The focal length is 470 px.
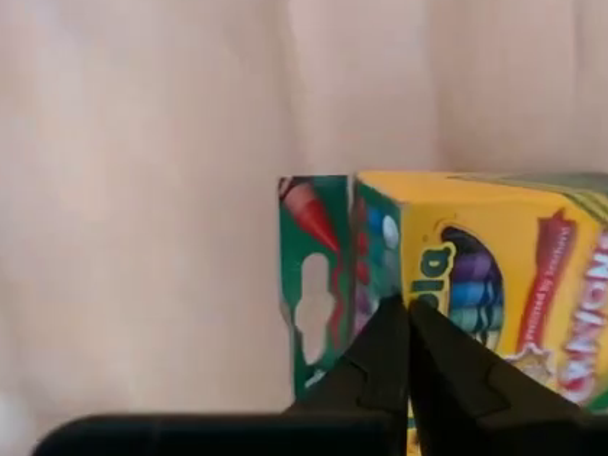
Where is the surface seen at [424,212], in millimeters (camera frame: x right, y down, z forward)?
(28, -4, 105)

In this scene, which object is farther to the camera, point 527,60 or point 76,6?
point 76,6

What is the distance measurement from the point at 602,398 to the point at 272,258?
0.118m

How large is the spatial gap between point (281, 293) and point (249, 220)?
29mm

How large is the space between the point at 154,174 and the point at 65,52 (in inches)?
1.94

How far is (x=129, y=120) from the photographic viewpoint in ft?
0.569

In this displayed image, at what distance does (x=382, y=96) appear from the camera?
15.5 cm

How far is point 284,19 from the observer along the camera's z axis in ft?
0.514

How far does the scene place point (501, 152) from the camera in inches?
5.98

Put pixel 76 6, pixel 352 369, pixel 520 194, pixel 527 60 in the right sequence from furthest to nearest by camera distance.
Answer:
pixel 76 6
pixel 527 60
pixel 520 194
pixel 352 369

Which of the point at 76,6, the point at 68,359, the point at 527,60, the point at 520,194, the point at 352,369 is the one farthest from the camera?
the point at 68,359

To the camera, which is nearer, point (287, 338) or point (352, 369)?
point (352, 369)

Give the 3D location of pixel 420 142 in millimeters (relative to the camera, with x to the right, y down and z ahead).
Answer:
(40, -29, 156)

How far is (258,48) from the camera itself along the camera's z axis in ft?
0.525

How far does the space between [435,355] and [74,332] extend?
0.166 meters

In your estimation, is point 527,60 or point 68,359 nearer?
point 527,60

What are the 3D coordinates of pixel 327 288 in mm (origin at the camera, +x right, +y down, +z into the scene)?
(9, 21, 165)

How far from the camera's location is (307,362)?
0.573ft

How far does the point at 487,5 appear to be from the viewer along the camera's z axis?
14.4 centimetres

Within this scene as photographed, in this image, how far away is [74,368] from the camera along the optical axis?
20.0cm

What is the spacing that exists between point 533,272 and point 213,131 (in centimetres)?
11.4

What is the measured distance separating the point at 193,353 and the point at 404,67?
0.132m

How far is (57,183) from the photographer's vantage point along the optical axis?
184mm
